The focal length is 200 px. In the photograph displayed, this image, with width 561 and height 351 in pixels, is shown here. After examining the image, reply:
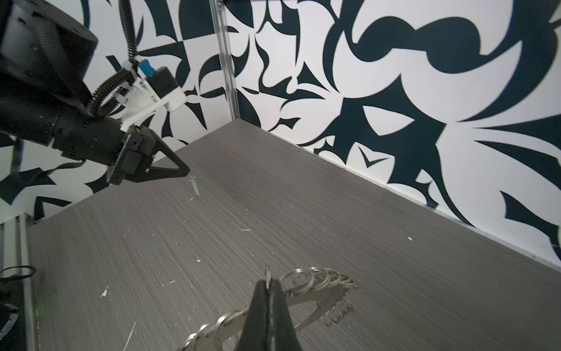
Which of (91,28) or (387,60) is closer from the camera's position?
(387,60)

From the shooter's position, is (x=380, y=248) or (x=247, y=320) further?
(x=380, y=248)

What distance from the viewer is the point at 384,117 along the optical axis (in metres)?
0.483

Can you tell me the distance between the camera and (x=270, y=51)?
24.63 inches

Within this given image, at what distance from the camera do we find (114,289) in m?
0.385

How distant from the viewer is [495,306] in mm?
328

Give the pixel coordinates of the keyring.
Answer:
(321,296)

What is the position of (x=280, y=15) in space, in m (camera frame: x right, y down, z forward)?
(0.036, -0.420, 0.542)

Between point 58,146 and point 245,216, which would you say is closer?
point 58,146

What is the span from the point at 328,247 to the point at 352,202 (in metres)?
0.145

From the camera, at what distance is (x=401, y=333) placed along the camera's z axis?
309 millimetres

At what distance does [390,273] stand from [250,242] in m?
0.282

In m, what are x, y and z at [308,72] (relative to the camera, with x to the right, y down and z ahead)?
(0.116, -0.287, 0.572)

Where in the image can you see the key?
[194,186]

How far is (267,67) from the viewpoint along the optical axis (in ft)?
2.177

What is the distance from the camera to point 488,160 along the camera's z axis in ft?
1.271

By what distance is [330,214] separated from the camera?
1.568 ft

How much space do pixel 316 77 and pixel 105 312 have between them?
0.691 m

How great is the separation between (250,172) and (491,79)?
21.05 inches
